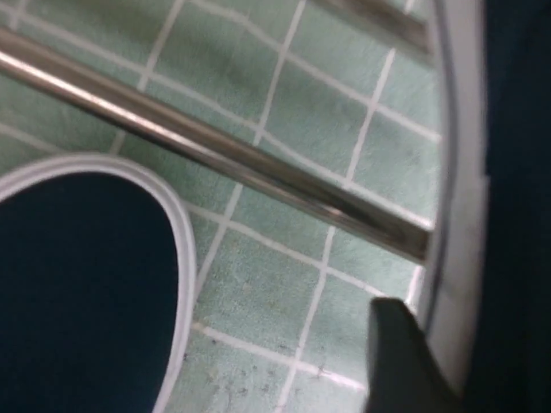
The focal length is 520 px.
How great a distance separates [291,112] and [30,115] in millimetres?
101

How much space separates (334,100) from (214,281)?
3.65 inches

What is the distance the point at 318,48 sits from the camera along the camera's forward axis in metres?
0.23

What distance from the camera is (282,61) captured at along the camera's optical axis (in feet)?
0.72

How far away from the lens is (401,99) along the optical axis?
23.7 cm

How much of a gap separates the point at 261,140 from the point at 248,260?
50mm

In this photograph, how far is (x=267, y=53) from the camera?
21.8 centimetres

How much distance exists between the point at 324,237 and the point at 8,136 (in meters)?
0.13

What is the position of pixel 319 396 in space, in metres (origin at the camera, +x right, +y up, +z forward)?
(0.018, -0.076, 0.210)

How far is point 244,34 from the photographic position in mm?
216

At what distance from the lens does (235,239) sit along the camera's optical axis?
8.09 inches

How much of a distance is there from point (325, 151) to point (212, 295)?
0.255ft

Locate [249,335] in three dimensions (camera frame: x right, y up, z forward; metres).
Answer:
(-0.010, -0.051, 0.202)

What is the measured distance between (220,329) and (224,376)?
18mm

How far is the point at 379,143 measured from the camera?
23.2 cm

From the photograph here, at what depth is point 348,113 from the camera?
22.7 centimetres

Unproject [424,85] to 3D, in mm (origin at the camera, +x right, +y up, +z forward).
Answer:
(69, 56, 245)

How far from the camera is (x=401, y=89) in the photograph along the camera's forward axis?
23.8 cm
